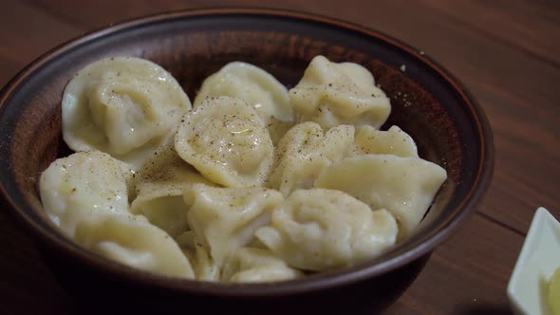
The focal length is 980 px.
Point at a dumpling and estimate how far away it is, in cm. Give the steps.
Pixel: (327, 231)
Endpoints: (257, 231), (396, 231)
Size in pixels = 396 - 257 = 139 px
True size: about 5.0 cm
Distance from the camera = focal length * true size / size in pixels = 980 * 5.0 / 139 = 35.3 cm
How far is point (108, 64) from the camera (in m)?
0.435
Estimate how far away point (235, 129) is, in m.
0.411
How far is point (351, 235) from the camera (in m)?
0.348
